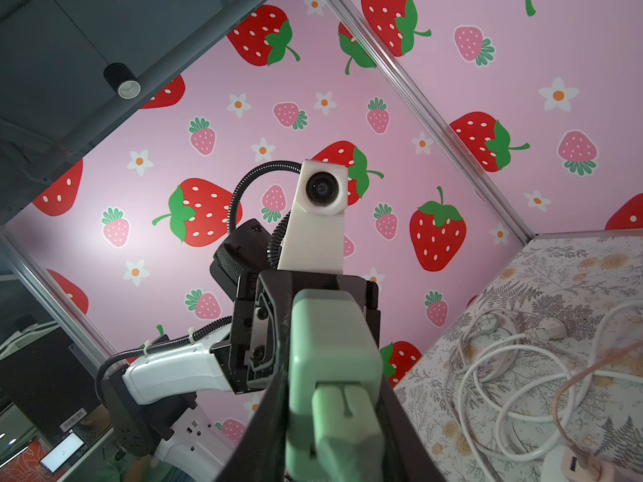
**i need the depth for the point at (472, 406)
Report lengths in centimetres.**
Around 47.3 centimetres.

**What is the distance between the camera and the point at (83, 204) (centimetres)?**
About 70.7 centimetres.

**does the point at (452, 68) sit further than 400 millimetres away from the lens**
Yep

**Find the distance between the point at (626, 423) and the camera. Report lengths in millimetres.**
It's 308 millimetres away.

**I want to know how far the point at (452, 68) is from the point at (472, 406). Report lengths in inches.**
Looks like 26.3 inches.

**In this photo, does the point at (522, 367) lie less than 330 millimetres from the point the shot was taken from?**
Nope

